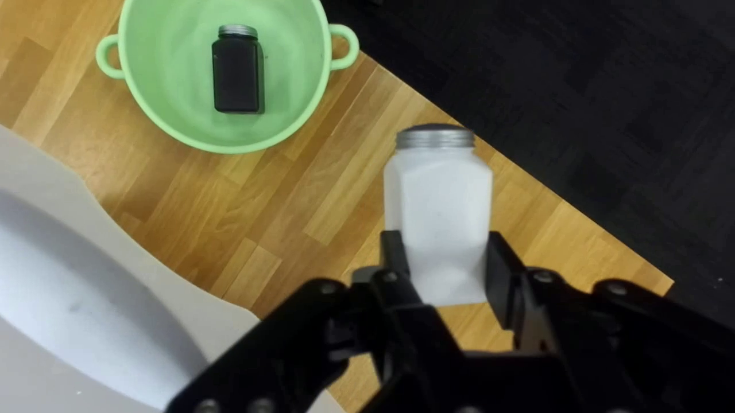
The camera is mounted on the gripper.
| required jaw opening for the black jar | 3.9 centimetres. |
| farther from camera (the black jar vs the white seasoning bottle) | The black jar. |
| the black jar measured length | 6.9 centimetres. |
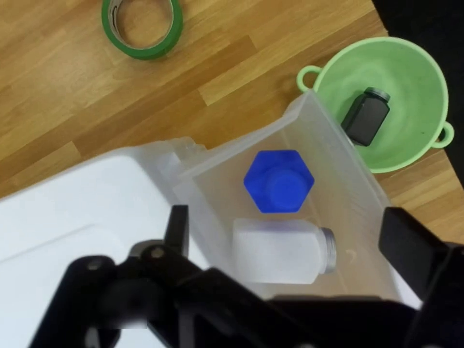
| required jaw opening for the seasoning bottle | 4.1 centimetres. |
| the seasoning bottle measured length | 6.7 centimetres. |
